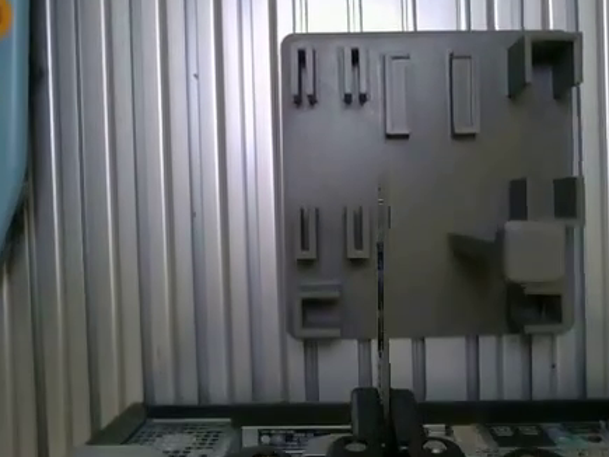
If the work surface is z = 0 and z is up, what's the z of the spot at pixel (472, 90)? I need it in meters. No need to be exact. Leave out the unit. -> 0.02
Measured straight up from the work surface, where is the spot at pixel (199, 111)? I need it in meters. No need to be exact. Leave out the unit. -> 0.00
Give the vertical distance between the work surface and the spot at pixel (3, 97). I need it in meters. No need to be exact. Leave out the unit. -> 0.03
